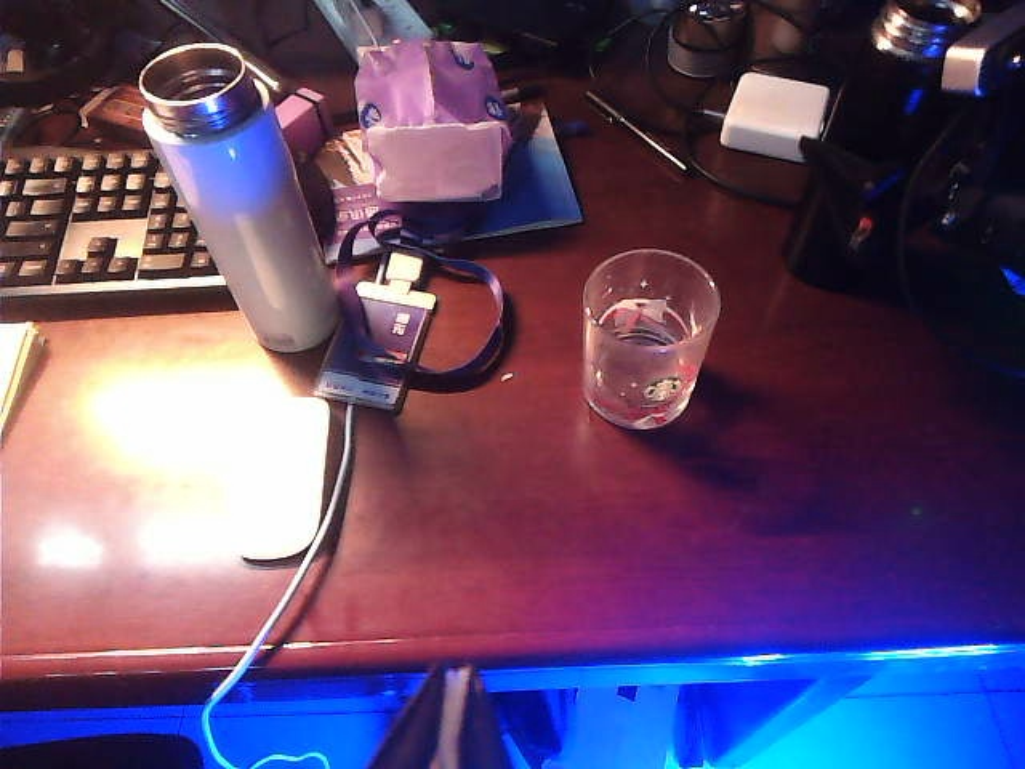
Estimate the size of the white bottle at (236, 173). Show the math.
Actual span: about 20.3 cm
Edge pixels: (174, 48), (320, 341)
Span in pixels = sqrt((320 - 174)^2 + (341 - 48)^2) = 327 px
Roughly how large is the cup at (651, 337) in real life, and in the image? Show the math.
Actual span: about 11.4 cm
Edge pixels: (651, 249), (651, 428)
Span in pixels = 428 - 249 = 179 px
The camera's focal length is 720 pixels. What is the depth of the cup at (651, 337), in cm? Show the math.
Depth = focal length * actual span / span in pixels = 720 * 11.4 / 179 = 45.9 cm
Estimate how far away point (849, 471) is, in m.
0.457
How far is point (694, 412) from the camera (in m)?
0.485
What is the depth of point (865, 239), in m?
0.449
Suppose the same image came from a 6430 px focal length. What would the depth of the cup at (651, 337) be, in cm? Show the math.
Depth = focal length * actual span / span in pixels = 6430 * 11.4 / 179 = 409.5 cm
